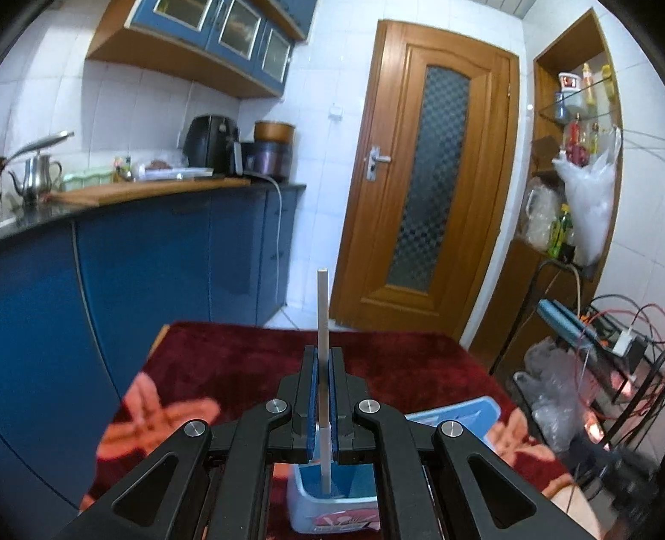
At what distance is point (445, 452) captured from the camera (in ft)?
0.18

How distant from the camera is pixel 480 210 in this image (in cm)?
123.5

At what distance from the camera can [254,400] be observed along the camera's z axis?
282 millimetres

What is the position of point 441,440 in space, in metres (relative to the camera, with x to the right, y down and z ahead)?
(0.032, 0.049, 0.060)

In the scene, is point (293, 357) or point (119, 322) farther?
point (119, 322)

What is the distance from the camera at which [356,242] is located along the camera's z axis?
138.9 centimetres

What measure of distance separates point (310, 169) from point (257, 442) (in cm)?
149.7

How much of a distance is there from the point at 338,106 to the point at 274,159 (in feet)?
1.59

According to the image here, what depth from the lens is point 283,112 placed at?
4.403ft

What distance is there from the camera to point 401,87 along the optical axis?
3.561 ft

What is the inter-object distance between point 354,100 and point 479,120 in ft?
2.25

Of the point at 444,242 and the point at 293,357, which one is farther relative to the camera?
the point at 444,242

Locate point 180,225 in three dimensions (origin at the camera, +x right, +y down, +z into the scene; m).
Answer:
(-0.420, -0.128, 0.640)

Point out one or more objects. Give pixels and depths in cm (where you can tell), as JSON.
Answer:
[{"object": "pale chopstick", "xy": [323, 318]}, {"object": "light-blue divided holder", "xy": [331, 506], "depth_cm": 10.9}]

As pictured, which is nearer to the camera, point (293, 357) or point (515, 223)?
point (293, 357)

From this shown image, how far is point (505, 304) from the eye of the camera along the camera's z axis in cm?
106.8

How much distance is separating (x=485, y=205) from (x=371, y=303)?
85.5cm

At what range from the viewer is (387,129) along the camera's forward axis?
1.18 metres
